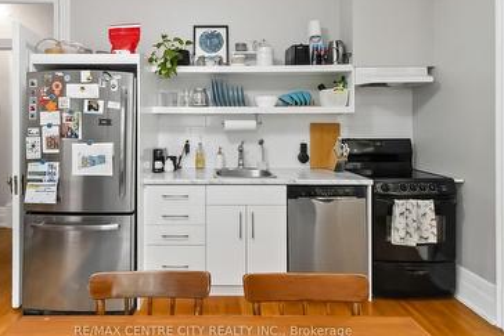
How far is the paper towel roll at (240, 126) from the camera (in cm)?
348.8
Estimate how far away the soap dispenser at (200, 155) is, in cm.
365.4
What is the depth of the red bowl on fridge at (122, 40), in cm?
300.4
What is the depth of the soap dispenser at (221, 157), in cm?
362.4
